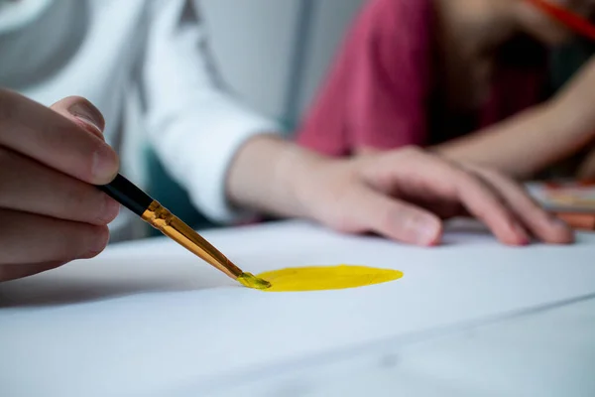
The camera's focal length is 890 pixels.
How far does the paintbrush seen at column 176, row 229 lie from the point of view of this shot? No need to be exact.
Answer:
Roughly 27 centimeters
